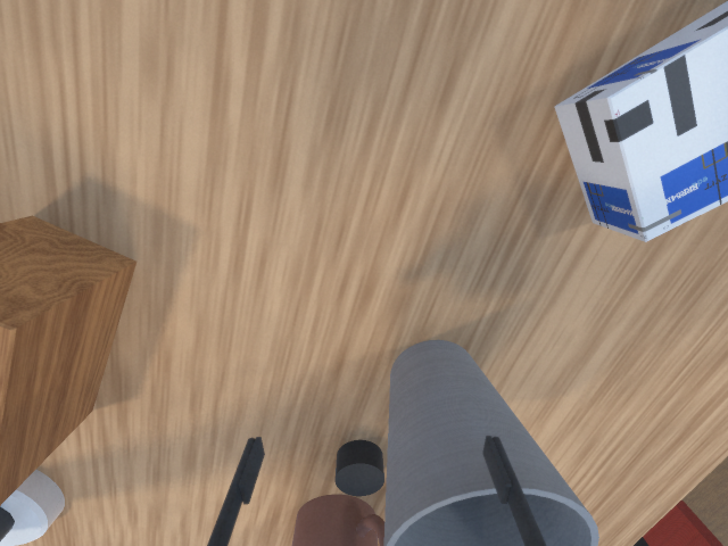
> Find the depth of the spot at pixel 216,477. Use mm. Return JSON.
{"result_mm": 276}
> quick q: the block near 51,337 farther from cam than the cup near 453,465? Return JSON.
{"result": true}
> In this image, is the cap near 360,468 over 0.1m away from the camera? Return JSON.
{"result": true}
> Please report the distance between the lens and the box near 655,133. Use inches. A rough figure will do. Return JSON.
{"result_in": 5}
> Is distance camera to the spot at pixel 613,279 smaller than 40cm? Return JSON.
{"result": true}
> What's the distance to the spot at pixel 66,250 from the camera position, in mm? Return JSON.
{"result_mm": 174}
